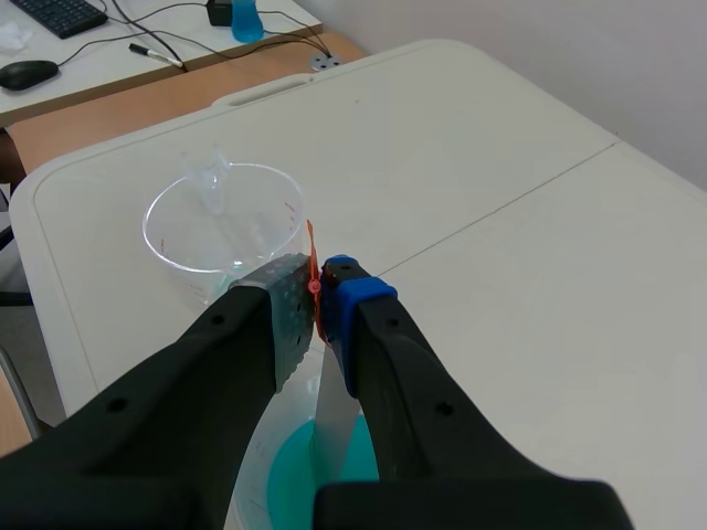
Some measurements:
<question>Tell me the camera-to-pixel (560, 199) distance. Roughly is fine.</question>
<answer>40cm</answer>
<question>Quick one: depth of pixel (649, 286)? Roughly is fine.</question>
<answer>35cm</answer>
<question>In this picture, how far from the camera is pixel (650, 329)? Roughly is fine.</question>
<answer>32cm</answer>
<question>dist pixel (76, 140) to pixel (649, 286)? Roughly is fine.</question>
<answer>86cm</answer>
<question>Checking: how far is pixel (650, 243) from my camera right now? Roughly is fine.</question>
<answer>37cm</answer>
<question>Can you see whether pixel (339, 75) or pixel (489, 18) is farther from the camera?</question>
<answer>pixel (489, 18)</answer>
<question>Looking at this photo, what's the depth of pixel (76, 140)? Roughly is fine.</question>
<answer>74cm</answer>
